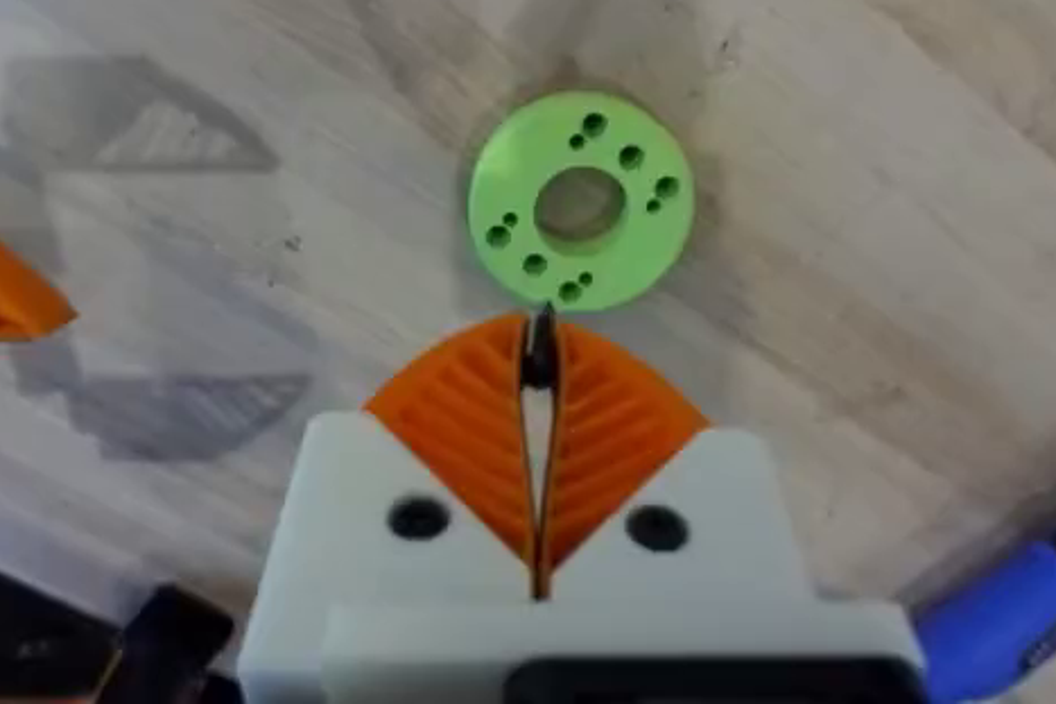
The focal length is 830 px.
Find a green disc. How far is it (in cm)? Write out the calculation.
Location: (580, 130)
Edges: (500, 281), (658, 122)
Size in the image = √((658 - 500)² + (281 - 122)²) = 224 px
True size ≈ 8.8 cm
Distance = focal length · true size / size in the image = 830 · 8.8 / 224 = 32.6 cm
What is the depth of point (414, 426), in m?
0.137
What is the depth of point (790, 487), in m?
0.401
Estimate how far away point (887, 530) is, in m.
0.412
